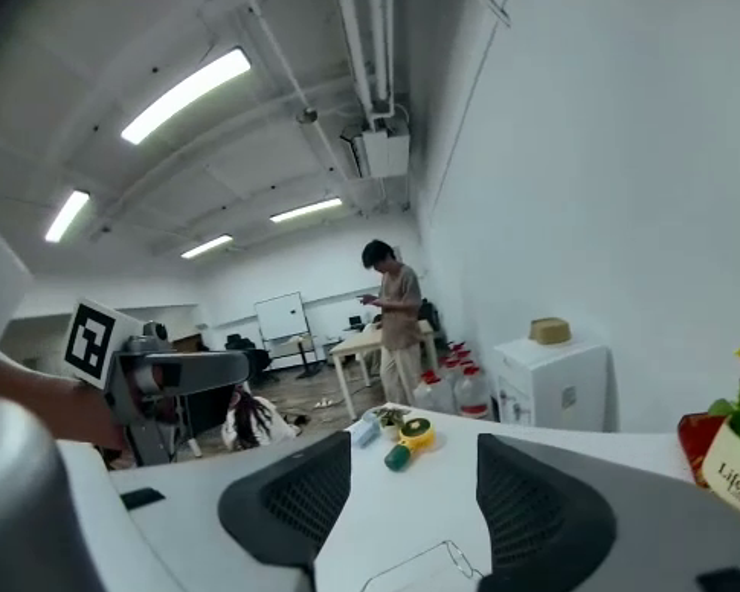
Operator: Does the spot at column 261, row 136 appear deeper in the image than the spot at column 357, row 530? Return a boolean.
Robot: True
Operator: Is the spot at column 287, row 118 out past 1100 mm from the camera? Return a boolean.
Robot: True
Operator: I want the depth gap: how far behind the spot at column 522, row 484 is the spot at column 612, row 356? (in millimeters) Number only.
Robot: 397
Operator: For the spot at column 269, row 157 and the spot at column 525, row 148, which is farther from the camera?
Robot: spot at column 269, row 157
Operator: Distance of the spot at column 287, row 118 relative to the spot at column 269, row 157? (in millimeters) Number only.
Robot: 863
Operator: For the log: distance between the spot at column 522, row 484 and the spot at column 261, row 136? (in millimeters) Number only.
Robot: 3761
